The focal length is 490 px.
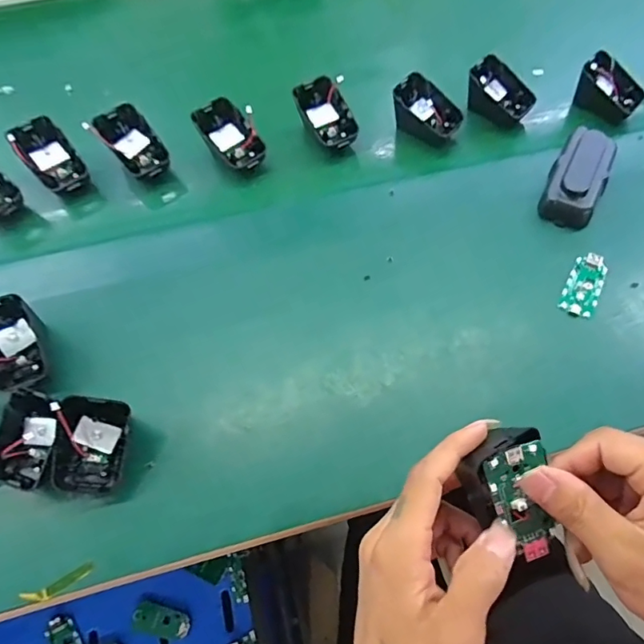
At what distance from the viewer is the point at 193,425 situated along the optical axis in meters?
0.405

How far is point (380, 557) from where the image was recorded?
209 millimetres

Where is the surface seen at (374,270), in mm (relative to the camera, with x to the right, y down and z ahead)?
(51, -43, 455)

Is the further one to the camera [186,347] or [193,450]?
[186,347]

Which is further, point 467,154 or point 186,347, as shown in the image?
point 467,154

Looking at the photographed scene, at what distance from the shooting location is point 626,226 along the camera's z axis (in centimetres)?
43.8

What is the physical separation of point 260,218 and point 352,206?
0.088m

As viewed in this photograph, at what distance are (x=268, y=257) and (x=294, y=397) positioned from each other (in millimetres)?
141

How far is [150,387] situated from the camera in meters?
0.423

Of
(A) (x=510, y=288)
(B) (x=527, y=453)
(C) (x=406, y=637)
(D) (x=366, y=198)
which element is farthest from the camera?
(D) (x=366, y=198)

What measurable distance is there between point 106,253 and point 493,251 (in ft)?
1.165

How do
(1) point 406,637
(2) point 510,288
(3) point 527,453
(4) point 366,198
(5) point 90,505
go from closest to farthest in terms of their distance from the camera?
(1) point 406,637 → (3) point 527,453 → (5) point 90,505 → (2) point 510,288 → (4) point 366,198

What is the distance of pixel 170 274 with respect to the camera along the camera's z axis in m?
0.489

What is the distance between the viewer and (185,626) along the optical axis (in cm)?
52.5

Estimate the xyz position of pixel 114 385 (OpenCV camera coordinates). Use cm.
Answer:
(-16.0, 5.5, 42.4)

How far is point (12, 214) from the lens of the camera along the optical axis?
0.551 m

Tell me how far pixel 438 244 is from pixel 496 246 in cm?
5.3

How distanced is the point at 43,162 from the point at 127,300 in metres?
0.178

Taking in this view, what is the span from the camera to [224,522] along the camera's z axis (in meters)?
0.368

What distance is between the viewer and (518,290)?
0.423 metres

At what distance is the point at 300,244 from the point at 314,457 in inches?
7.96

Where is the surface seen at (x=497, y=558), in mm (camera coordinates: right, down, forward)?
(78, 105, 196)

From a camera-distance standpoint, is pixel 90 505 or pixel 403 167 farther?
pixel 403 167
